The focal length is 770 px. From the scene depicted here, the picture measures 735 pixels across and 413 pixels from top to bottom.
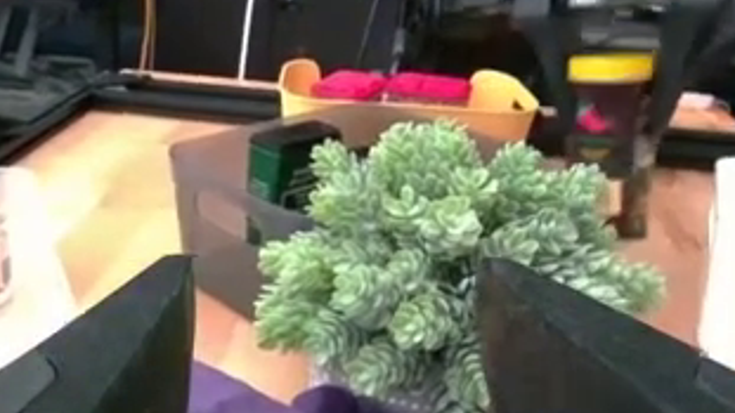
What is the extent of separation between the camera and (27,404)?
61 millimetres

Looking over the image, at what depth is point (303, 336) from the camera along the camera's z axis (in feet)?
0.99

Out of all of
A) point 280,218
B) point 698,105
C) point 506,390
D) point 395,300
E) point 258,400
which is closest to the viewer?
point 506,390

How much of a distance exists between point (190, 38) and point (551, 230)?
2.84m

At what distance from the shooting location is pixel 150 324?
0.08 metres

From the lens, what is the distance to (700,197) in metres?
0.71

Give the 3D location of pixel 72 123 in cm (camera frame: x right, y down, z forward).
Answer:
(-29.5, -8.2, 72.7)

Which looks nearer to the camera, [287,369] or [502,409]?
[502,409]

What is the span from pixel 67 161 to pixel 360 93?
262 millimetres

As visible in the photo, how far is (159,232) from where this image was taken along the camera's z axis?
532 mm

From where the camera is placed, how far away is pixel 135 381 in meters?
0.07

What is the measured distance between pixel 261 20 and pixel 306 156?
823mm

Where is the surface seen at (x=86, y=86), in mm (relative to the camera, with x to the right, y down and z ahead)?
(-304, -130, 787)

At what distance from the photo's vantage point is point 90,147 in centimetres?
67.6

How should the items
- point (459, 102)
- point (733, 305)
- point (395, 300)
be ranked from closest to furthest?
point (395, 300)
point (733, 305)
point (459, 102)

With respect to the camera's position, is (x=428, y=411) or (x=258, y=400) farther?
(x=428, y=411)

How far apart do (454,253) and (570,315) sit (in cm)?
19.3

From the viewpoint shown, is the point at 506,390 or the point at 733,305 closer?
the point at 506,390

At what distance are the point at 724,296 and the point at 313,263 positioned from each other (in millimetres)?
259

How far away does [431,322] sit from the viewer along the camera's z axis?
27.3 centimetres

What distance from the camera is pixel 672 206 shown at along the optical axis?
68.0 cm

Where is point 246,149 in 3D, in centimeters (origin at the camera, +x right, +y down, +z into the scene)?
(-7.9, -3.7, 48.9)

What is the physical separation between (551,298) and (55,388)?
5.6 centimetres
